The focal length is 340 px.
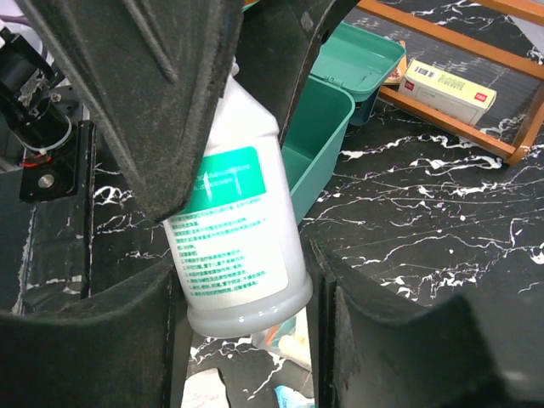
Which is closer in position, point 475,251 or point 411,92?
point 475,251

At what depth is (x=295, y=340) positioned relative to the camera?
32.4 centimetres

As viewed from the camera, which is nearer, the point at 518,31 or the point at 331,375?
the point at 331,375

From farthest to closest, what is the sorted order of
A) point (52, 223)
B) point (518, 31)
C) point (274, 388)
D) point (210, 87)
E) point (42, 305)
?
point (518, 31), point (52, 223), point (42, 305), point (274, 388), point (210, 87)

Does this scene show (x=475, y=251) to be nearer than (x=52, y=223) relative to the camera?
Yes

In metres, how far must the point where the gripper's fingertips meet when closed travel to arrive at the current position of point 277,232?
0.052

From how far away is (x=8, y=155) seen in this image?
1.534ft

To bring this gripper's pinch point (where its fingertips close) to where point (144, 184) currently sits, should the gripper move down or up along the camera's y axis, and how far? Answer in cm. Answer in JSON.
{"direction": "up", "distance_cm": 2.3}

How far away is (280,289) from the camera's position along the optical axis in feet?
0.329

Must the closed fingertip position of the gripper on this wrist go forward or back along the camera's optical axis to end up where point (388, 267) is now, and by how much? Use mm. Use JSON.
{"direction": "forward", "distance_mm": 226}

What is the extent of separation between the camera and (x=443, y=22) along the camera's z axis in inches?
22.43

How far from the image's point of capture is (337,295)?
8.3cm

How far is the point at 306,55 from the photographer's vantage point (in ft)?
0.414

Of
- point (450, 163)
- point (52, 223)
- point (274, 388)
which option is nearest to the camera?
point (274, 388)

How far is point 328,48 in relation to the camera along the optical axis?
43.2 centimetres

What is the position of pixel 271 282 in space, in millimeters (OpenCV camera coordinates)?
(0, 22, 99)

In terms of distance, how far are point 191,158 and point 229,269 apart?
1.31 inches

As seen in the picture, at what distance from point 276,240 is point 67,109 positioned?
516mm

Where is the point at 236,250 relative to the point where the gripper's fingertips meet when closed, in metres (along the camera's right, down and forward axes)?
(-0.002, -0.005, -0.055)

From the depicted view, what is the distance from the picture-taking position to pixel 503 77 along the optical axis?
0.505 meters

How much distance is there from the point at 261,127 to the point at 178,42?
3.0 cm

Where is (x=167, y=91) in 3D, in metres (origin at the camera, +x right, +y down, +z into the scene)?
(-0.026, -0.029, 0.082)

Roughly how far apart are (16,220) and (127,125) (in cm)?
43.2

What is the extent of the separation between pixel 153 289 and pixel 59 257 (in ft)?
1.233

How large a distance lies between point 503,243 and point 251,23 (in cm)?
39.3

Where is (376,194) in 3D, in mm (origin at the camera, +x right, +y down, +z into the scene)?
(130, -16, 418)

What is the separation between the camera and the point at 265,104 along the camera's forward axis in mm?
131
